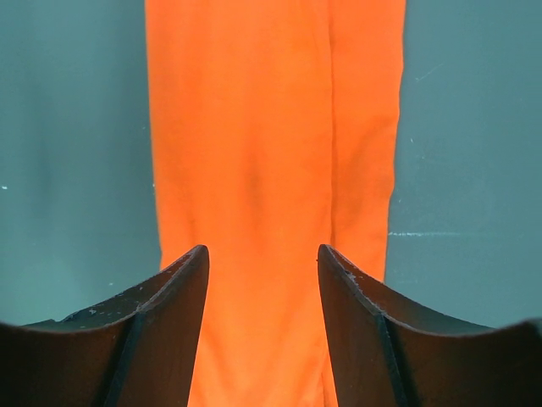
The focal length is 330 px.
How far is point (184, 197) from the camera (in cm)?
25.5
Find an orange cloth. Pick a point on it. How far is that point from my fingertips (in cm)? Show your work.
Where the fingertips would meet: pixel (262, 251), depth ≈ 14.9 cm
Orange cloth: pixel (275, 93), depth ≈ 24.0 cm
Ahead = object depth - fingertip depth = 24.0 - 14.9 = 9.1 cm
Right of the fingertips ≈ 0.7 cm
Down from the fingertips ≈ -10.2 cm
Straight-line distance = sqrt(ahead^2 + right^2 + down^2) = sqrt(9.1^2 + 0.7^2 + (-10.2)^2) = 13.7 cm
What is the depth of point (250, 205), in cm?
25.0
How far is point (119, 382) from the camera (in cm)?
6.0
